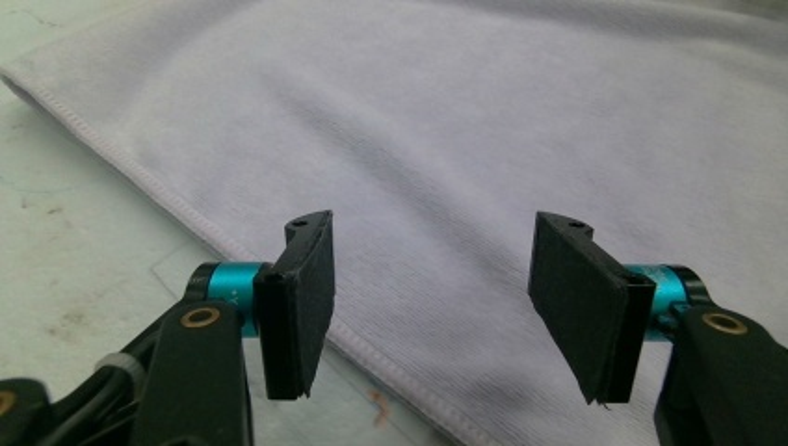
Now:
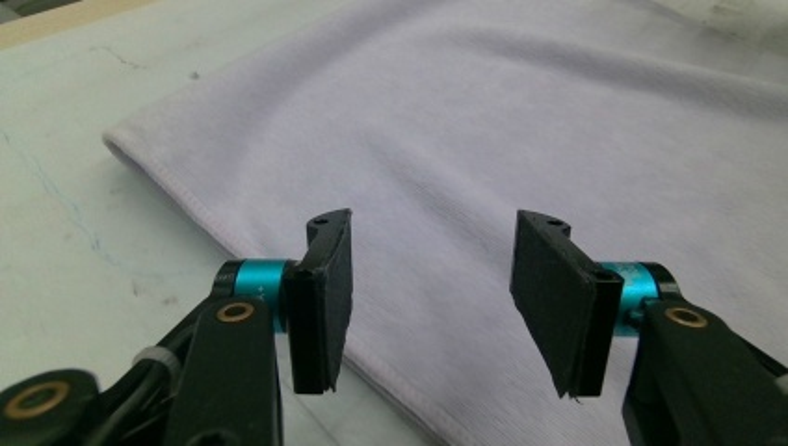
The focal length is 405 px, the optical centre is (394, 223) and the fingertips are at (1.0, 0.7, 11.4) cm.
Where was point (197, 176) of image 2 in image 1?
[86, 102]
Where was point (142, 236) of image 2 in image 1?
[36, 161]
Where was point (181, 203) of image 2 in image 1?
[78, 132]
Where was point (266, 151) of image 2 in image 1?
[164, 85]
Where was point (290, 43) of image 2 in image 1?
out of view
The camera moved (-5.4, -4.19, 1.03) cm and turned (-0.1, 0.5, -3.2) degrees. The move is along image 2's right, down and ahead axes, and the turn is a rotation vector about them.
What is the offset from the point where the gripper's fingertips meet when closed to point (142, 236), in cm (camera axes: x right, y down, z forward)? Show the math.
In image 1: (36, 161)
Lens distortion: small
Corrected for the turn = (36, 161) rotated by (0.1, -0.5, 3.2) degrees = (34, 140)
Parallax in x = 34 - 142 = -108 px
Pixels from centre = 34 - 394 = -360 px
Depth = (focal length * move right - pixels from centre * move ahead) / parallax = (405 * (-5.4) - (-360) * 1.03) / (-108) = (-2187 - (-370.8)) / (-108) = -1816.2 / (-108) = 16.8 cm
Right of the camera = (x - centre x) * depth / focal length = (142 - 394) * 16.8 / 405 = -10.5 cm
Down from the camera = (y - centre y) * depth / focal length = (236 - 223) * 16.8 / 405 = 0.5 cm
From the fingertips = (right, down, depth) - fingertips = (-10.5, 0.5, 16.8) - (1.0, 0.7, 11.4) = (-11.5, -0.2, 5.4) cm
Between the fingers? no
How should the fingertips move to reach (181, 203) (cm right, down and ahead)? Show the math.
In image 1: (78, 132)
Lens distortion: small
Corrected for the turn = (78, 132) rotated by (0.1, -0.5, 3.2) degrees = (78, 113)
Parallax in x = 78 - 181 = -103 px
Pixels from centre = 78 - 394 = -316 px
Depth = (focal length * move right - pixels from centre * move ahead) / parallax = (405 * (-5.4) - (-316) * 1.03) / (-103) = (-2187 - (-325.48)) / (-103) = -1861.52 / (-103) = 18.1 cm
Right of the camera = (x - centre x) * depth / focal length = (181 - 394) * 18.1 / 405 = -9.5 cm
Down from the camera = (y - centre y) * depth / focal length = (203 - 223) * 18.1 / 405 = -0.9 cm
From the fingertips = (right, down, depth) - fingertips = (-9.5, -0.9, 18.1) - (1.0, 0.7, 11.4) = (-10.5, -1.6, 6.7) cm
Between the fingers? no
